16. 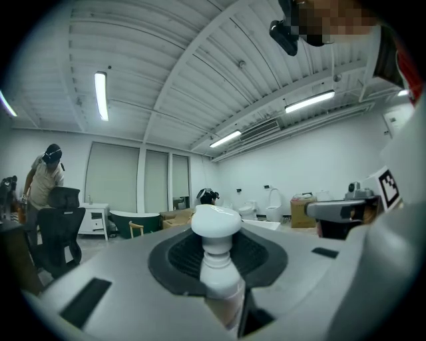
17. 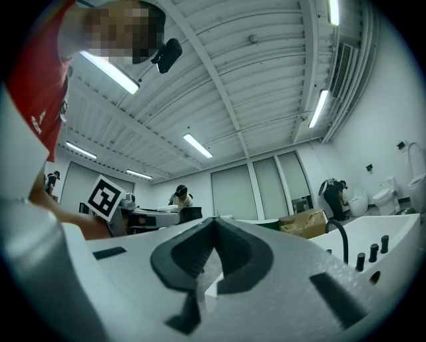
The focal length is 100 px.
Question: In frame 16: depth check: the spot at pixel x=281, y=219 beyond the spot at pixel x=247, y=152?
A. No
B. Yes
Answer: A

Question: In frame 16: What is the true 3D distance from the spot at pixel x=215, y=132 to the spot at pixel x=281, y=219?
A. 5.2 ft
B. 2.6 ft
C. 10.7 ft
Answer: C

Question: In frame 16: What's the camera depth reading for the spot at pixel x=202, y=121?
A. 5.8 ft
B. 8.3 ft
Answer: B

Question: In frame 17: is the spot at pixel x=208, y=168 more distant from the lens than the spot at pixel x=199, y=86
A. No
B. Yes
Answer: B

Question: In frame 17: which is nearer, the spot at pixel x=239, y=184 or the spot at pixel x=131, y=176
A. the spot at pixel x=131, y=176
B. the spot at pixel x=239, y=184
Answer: B

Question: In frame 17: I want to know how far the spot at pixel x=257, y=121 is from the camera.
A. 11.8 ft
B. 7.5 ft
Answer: B

